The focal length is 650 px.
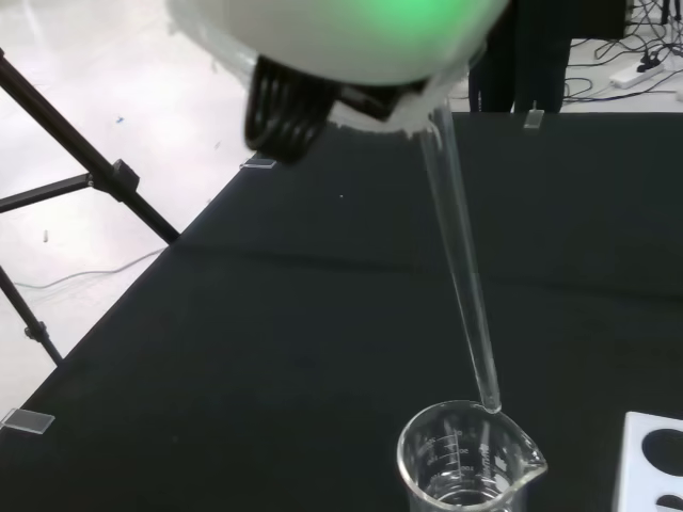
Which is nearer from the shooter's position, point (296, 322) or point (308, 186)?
point (296, 322)

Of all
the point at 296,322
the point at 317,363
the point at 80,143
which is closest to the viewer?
the point at 317,363

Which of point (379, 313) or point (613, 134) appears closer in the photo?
point (379, 313)

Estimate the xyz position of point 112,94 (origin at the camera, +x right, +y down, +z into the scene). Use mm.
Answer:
(-1064, -749, 3017)

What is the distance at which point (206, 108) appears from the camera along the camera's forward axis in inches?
107.07

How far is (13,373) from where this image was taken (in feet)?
5.372

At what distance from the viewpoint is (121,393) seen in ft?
1.789

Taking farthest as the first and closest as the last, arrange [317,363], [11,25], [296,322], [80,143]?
[11,25] → [80,143] → [296,322] → [317,363]

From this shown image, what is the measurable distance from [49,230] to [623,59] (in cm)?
226.0

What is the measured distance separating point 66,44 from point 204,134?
1.772 metres

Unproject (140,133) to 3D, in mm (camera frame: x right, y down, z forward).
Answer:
(-814, -493, 2615)

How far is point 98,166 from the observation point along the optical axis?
0.683 meters

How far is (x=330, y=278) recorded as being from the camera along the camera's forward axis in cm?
62.2

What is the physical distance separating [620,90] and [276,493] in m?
2.381

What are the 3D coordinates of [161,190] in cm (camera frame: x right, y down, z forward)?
(-61.5, -22.5, 220.1)

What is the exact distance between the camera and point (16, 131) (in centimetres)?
294.9

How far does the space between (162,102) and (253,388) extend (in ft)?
8.338

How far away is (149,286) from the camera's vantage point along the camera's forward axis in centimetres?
65.9

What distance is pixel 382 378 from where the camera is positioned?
1.680 feet

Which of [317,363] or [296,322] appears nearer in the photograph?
[317,363]

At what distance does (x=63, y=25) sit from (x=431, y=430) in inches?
172.74

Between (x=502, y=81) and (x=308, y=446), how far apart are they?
1.710 meters

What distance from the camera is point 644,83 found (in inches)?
95.91
